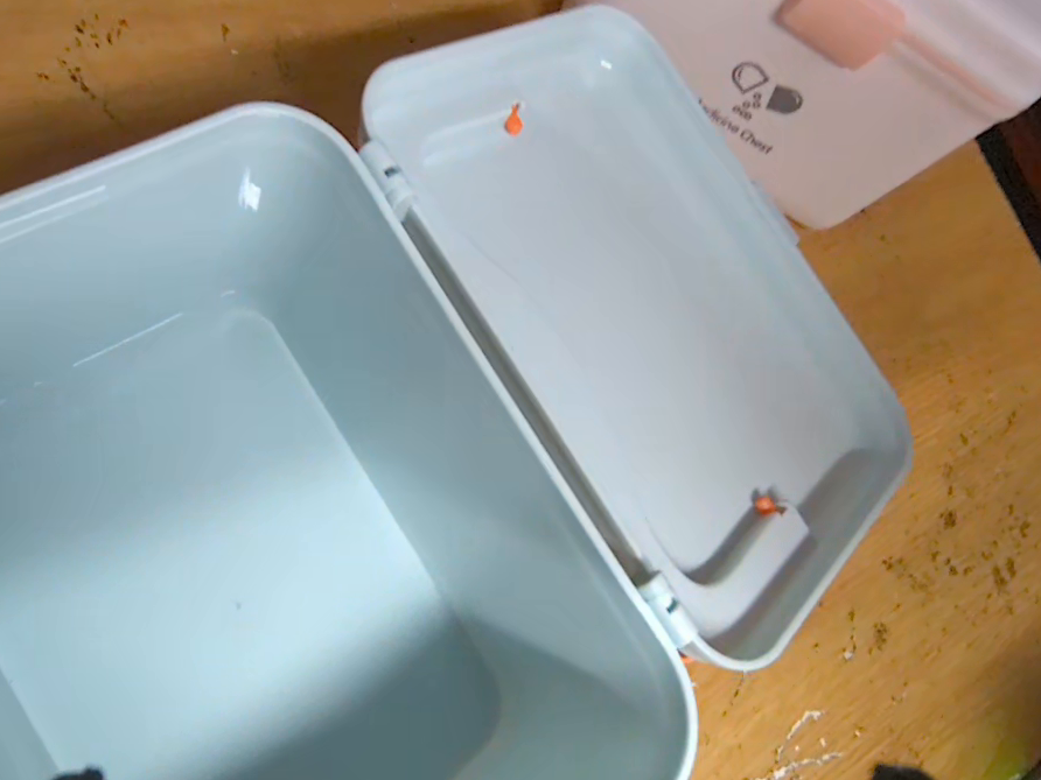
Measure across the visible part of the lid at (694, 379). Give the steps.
Physical size ≈ 22.1 cm
Edge pixels: (476, 38), (826, 584)
Size in pixels = √((826 - 476)² + (584 - 38)²) = 649 px
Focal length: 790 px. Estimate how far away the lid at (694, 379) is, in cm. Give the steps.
Distance from the camera = focal length × physical size / size in pixels = 790 × 22.1 / 649 = 26.9 cm
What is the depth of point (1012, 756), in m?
0.42
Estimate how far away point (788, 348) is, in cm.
32.2
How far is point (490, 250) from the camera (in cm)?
27.2
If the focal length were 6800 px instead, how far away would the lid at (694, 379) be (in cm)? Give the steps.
Distance from the camera = focal length × physical size / size in pixels = 6800 × 22.1 / 649 = 231.6 cm
